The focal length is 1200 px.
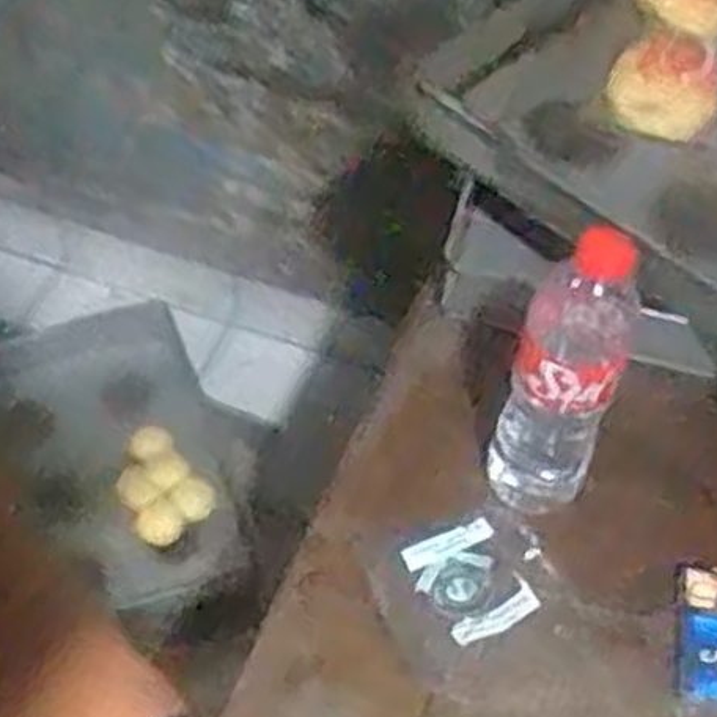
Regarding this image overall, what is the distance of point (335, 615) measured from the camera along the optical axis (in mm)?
758

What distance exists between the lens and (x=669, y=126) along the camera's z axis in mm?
997

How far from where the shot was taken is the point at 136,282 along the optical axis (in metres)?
1.928

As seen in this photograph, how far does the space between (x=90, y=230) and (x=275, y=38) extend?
1.681 feet

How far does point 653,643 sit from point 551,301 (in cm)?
23.1

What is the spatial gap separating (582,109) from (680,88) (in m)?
0.092

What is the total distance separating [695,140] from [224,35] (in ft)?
2.555

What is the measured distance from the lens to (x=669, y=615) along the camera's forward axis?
78.1 centimetres

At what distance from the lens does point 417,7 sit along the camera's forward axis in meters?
1.423

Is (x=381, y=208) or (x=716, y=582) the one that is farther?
(x=381, y=208)

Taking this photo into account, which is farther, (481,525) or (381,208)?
(381,208)

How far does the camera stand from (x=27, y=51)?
1.751 metres

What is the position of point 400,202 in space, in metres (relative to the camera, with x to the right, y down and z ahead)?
(0.050, -0.190, 1.526)

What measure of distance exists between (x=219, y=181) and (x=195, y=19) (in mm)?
247

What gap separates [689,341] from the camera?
87.0cm

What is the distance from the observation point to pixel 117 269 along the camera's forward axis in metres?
1.924

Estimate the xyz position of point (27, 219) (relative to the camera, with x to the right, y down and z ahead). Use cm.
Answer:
(-52.3, -21.5, 191.5)

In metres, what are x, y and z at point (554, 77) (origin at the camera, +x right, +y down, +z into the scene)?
(0.169, -0.241, 1.083)

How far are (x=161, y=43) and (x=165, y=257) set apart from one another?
369 mm

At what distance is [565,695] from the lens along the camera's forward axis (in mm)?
741
